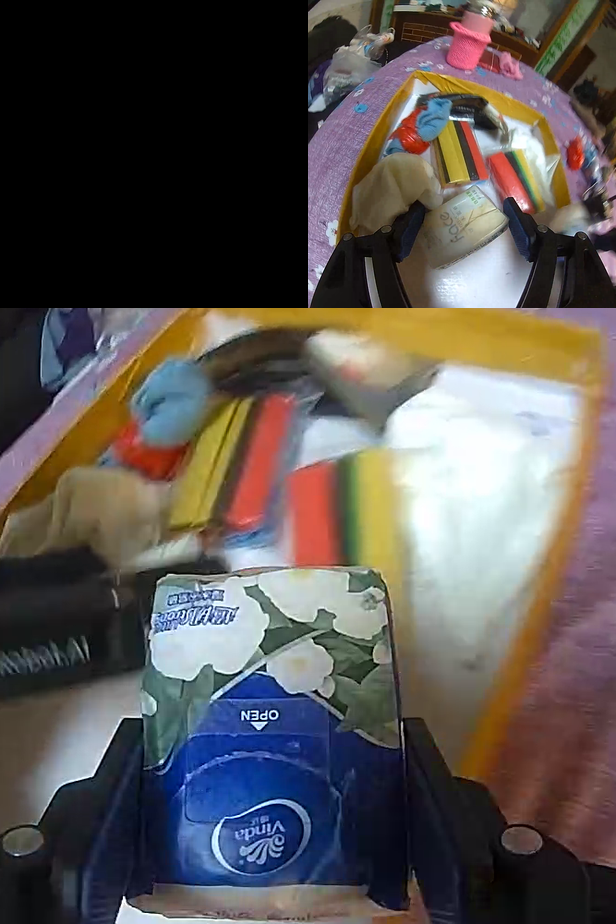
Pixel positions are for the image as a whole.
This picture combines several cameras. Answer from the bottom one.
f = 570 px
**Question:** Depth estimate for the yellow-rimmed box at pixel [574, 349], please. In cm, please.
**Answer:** The depth is 21.1 cm.

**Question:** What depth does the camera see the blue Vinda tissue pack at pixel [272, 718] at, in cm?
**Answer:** Depth: 10.7 cm.

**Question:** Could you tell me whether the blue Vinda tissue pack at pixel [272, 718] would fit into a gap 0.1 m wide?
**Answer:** yes

